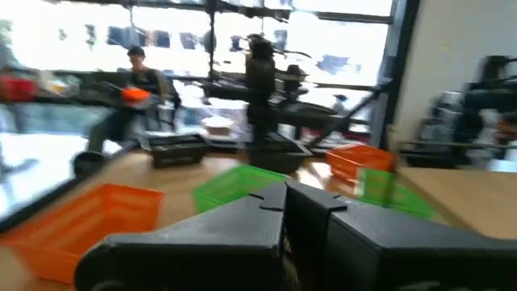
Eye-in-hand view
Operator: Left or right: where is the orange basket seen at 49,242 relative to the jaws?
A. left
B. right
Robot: A.
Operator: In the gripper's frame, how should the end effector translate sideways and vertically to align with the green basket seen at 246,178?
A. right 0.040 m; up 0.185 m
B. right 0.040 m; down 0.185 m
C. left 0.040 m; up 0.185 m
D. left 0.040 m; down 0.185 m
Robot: D.
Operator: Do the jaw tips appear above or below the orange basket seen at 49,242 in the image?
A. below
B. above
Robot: B.
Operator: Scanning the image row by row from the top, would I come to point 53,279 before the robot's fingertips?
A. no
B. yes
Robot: A.
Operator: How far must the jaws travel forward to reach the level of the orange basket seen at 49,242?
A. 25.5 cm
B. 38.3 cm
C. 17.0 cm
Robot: C.
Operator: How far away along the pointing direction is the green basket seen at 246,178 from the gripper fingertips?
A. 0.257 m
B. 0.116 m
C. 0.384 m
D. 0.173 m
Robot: C.
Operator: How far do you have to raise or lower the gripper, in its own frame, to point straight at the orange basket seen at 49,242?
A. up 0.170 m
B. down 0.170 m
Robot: B.
